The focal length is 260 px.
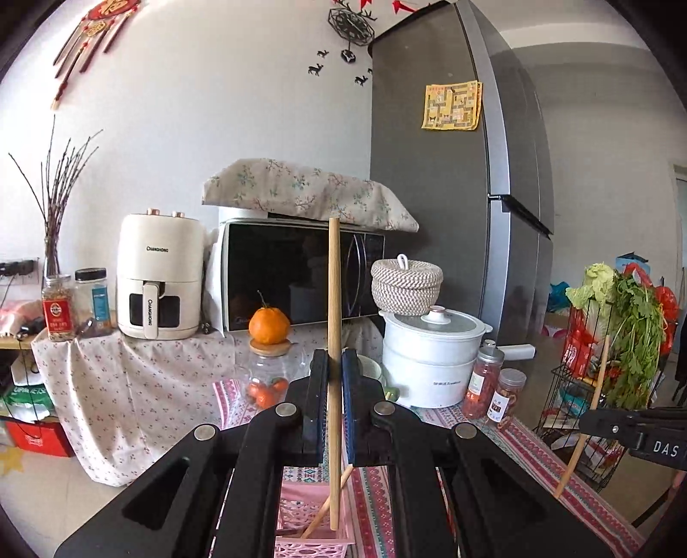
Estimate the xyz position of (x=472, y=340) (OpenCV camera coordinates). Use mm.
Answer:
(274, 101, 470)

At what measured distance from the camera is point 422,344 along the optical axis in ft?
1.57

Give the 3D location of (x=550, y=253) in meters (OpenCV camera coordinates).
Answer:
(1.182, -0.200, 1.087)

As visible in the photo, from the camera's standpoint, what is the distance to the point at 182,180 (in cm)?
70.9

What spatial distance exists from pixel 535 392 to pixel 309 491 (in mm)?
1433

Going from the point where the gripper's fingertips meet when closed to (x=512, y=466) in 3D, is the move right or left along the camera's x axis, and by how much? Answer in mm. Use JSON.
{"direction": "right", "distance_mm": 46}

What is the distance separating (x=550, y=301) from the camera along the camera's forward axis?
209.6cm

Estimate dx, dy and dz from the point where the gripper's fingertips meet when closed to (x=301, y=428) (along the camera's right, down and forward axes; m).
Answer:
(-0.010, 0.006, -0.060)

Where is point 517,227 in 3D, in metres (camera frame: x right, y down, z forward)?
(0.554, -0.191, 0.648)

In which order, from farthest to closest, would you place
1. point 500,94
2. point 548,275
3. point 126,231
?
point 548,275 > point 500,94 > point 126,231

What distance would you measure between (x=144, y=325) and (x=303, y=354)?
36.5 centimetres

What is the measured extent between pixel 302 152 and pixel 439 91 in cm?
58.6

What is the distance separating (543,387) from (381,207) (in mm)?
1389

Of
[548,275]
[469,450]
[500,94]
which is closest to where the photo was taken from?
[469,450]

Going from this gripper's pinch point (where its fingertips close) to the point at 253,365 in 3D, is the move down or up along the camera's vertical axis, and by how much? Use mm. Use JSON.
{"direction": "down", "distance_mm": 114}

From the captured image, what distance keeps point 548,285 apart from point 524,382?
3.779 feet

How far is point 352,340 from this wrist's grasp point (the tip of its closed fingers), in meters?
0.70

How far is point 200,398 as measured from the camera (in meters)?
0.58

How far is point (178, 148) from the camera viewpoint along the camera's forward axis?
67.3 centimetres

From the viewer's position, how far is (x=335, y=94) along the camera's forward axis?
0.95 m

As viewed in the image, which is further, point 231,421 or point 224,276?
point 224,276

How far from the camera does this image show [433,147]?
789 millimetres

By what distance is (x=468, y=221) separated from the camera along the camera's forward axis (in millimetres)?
720

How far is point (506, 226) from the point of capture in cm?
61.4

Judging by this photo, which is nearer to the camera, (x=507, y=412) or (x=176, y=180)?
(x=507, y=412)

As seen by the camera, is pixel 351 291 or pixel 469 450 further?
pixel 351 291

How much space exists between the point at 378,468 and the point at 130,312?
60.6cm
